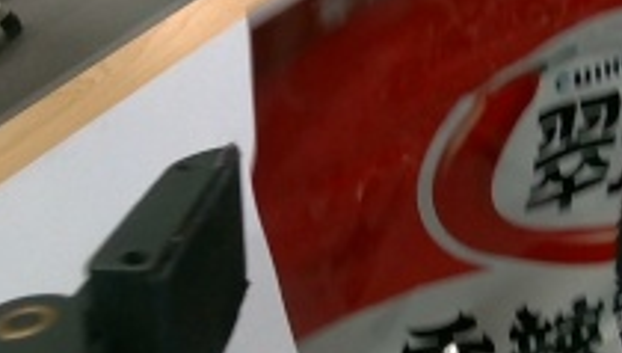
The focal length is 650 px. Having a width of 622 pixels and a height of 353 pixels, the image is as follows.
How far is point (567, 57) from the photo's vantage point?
0.442ft

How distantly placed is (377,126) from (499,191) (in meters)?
0.03

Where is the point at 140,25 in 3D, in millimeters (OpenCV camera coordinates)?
(-427, -383, 1655)

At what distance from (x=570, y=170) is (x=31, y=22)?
1881 millimetres

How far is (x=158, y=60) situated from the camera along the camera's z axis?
46.0 centimetres

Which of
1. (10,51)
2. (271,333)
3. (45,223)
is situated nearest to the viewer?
(271,333)

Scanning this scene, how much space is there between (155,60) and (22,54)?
4.574ft

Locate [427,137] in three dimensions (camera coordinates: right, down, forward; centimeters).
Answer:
(2.6, -0.8, 13.9)

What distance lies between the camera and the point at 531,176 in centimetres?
14.5

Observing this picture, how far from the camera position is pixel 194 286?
0.08 metres

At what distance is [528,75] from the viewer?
135 mm

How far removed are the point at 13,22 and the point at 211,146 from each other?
1635mm

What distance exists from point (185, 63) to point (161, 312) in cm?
36.3

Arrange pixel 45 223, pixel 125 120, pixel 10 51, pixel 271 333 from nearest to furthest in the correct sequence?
pixel 271 333 → pixel 45 223 → pixel 125 120 → pixel 10 51

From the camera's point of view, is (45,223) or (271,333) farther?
(45,223)

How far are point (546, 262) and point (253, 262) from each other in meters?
0.17

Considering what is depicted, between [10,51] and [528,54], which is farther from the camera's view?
[10,51]

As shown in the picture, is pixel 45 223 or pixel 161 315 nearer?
pixel 161 315

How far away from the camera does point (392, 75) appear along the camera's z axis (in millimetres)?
131

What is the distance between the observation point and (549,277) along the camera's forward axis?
15.3 cm

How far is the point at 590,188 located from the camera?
0.481ft

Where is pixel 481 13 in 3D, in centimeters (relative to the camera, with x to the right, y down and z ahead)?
(3.5, -3.3, 12.8)

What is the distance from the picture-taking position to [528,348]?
0.16 m
